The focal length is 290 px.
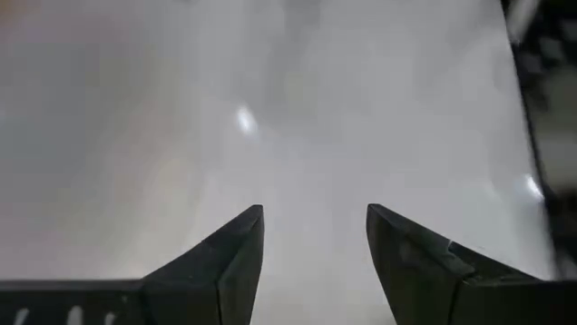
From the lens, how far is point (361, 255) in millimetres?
297

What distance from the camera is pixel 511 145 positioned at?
0.374 m

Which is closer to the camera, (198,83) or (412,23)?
(198,83)

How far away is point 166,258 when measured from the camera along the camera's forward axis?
0.274m

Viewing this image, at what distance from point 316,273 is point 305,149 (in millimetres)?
135

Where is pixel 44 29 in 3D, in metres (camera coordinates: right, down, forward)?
(-0.300, -0.163, 0.362)

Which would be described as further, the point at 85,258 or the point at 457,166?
the point at 457,166

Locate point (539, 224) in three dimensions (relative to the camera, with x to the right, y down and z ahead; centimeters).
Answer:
(29.1, 7.2, 33.3)

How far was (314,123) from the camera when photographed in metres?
0.355

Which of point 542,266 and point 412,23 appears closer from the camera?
point 542,266

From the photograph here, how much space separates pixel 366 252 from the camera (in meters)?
0.299

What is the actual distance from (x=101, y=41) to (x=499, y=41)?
1.866 ft

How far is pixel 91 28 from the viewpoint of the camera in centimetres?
37.1

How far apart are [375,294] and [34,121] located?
0.395 m

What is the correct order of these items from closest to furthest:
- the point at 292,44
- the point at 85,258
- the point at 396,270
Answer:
the point at 396,270 → the point at 85,258 → the point at 292,44

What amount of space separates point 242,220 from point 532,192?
0.407 m

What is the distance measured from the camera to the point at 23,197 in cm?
28.0

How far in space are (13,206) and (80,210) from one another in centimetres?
5.9

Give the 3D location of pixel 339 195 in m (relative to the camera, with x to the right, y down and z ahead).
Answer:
(0.056, 0.036, 0.321)

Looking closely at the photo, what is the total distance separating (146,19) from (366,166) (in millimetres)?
341

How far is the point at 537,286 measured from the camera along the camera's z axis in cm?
3.8

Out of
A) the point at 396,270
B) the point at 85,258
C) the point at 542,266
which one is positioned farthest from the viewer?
the point at 542,266

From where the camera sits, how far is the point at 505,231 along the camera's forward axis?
32.6 cm
